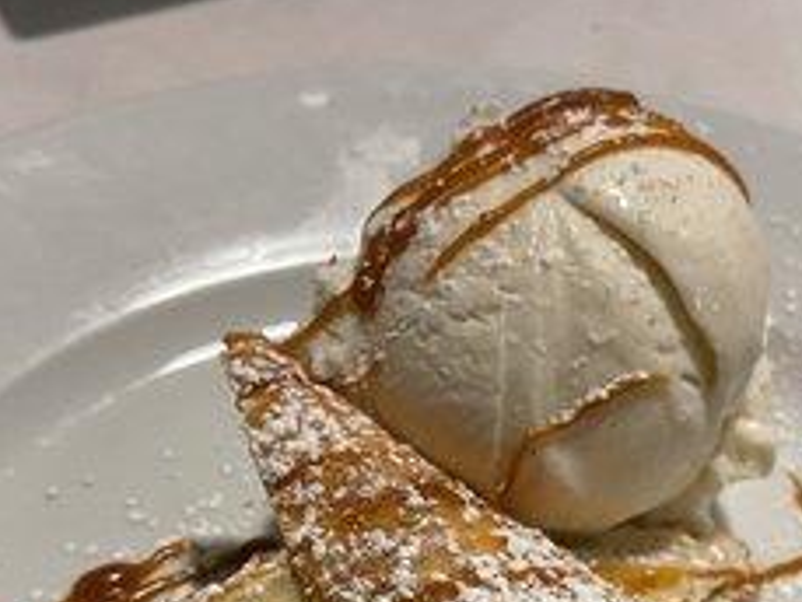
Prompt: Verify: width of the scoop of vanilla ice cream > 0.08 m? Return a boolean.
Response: False

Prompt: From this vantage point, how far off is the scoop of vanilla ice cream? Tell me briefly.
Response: Estimated at 0.350 m.

